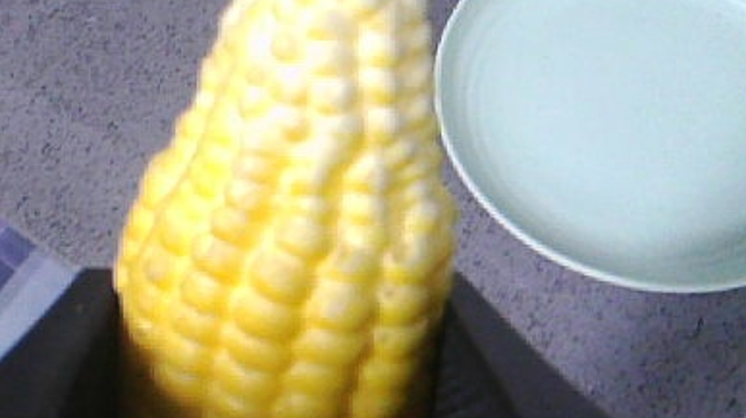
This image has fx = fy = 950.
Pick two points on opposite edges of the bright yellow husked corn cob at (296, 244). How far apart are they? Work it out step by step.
True size ≈ 3.7 cm
Endpoints: (125, 229), (449, 259)
Size in pixels = √((449 - 125)² + (259 - 229)²) = 325 px
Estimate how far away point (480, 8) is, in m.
0.48
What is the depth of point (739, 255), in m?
0.41
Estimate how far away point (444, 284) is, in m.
0.11
